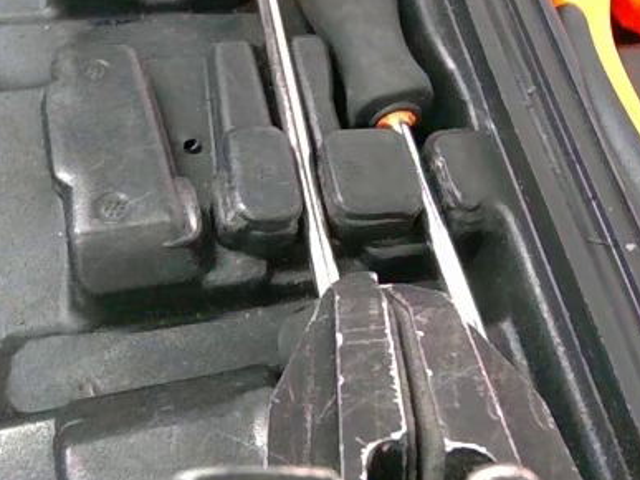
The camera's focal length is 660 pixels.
**Question:** Tell me if the point at x=22, y=207 is beyond 2.9 inches from the camera. Write 1 for yes and 0 for no.
**Answer:** 1

**Question:** Give an estimate of the distance between the point at x=214, y=161 and the point at x=538, y=316. Answer in inches. Roughly is fine. Tell me briefly.
**Answer:** Roughly 3 inches in a straight line.

**Question:** Give the depth of the point at x=214, y=161 relative to the camera. Answer in inches. Roughly is fine. Tell me briefly.
**Answer:** I'd estimate 5 inches.

**Question:** Tell me how far into the scene the point at x=538, y=316 sits, measured from the camera. Answer in inches. Roughly is fine. Tell me briefly.
**Answer:** I'd estimate 5 inches.

**Question:** distance camera the point at x=108, y=364
Answer in inches. Roughly is fine. Tell me briefly.
**Answer:** That's 5 inches.

**Question:** how far away is the point at x=129, y=93 from the camera in this shot
Answer in inches. Roughly is fine. Tell me briefly.
**Answer:** I'd say 5 inches.

**Question:** Depth of the point at x=381, y=235 from the viewer (inches)? Roughly is fine. Tell me briefly.
**Answer:** Depth: 5 inches.

**Question:** depth of the point at x=205, y=164
Answer in inches. Roughly is fine. Tell me briefly.
**Answer:** Approximately 5 inches.

